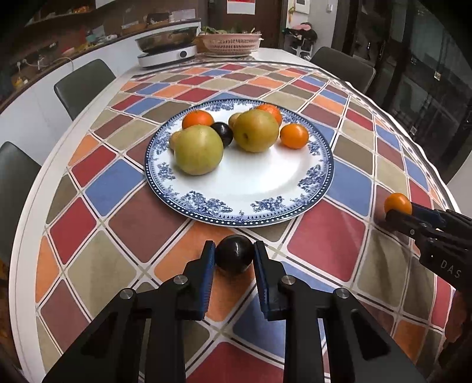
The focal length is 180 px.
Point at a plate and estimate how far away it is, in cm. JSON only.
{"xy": [319, 174], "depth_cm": 17.0}
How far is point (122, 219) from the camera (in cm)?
15.2
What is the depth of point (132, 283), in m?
0.119
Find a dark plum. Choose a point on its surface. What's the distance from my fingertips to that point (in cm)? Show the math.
Where the fingertips would meet: at (233, 247), depth ≈ 13.1 cm
Dark plum: at (235, 255), depth ≈ 10.3 cm
Forward = object depth - fingertip depth = 10.3 - 13.1 = -2.8 cm
Right of the fingertips ≈ 0.1 cm
Down from the fingertips ≈ -0.2 cm
Total distance = sqrt(forward^2 + right^2 + down^2) = sqrt((-2.8)^2 + 0.1^2 + (-0.2)^2) = 2.8 cm
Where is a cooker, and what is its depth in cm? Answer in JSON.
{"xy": [167, 56], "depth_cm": 46.4}
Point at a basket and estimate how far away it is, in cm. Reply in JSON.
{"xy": [232, 44], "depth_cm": 47.0}
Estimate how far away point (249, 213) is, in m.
0.145
